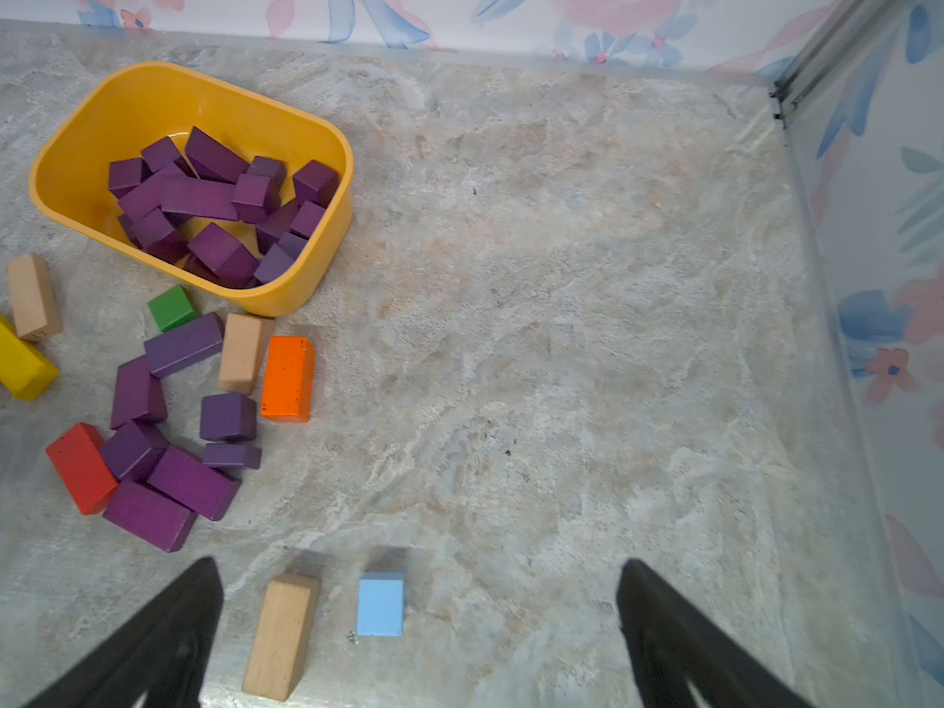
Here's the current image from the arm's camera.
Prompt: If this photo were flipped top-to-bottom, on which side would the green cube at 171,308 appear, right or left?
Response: left

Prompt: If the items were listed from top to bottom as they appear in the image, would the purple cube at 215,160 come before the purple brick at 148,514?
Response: yes

